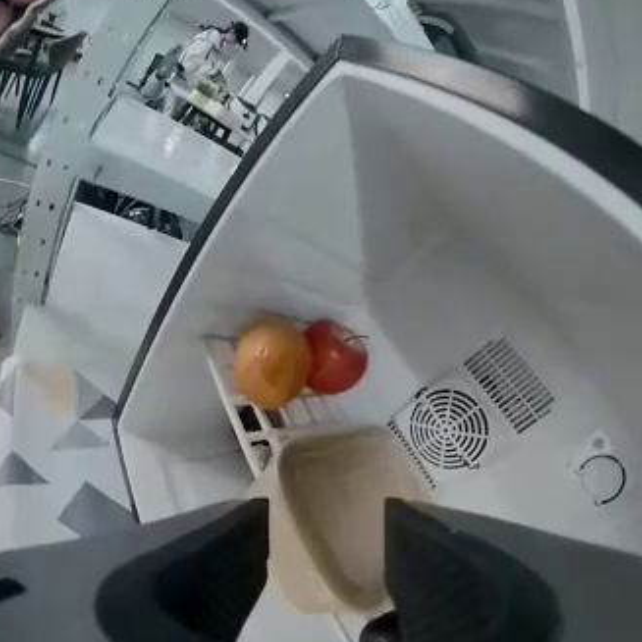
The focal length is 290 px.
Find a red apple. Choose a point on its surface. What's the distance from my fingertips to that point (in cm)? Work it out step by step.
Where the fingertips would meet: pixel (309, 497), depth ≈ 10.7 cm
Red apple: pixel (332, 358), depth ≈ 29.4 cm
Ahead = object depth − fingertip depth = 29.4 − 10.7 = 18.7 cm
Right of the fingertips ≈ 1.2 cm
Down from the fingertips ≈ -5.3 cm
Total distance = √(ahead² + right² + down²) = √(18.7² + 1.2² + (-5.3)²) = 19.5 cm
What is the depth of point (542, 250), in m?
0.138
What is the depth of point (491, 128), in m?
0.087
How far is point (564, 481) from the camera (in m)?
0.213
